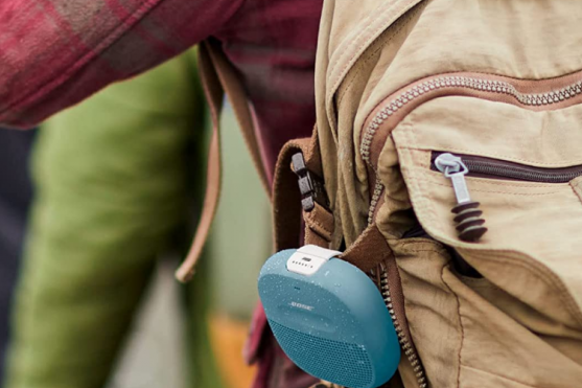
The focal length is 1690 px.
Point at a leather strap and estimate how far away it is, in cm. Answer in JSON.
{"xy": [240, 106], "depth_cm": 128.2}
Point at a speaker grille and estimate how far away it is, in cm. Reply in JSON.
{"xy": [326, 357], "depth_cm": 116.9}
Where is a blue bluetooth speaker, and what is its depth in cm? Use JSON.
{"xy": [329, 318], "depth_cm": 114.7}
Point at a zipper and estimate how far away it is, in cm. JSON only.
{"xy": [567, 87], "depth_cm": 115.4}
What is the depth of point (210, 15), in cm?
120.2
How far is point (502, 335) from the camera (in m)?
1.106
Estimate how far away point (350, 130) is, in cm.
114.6
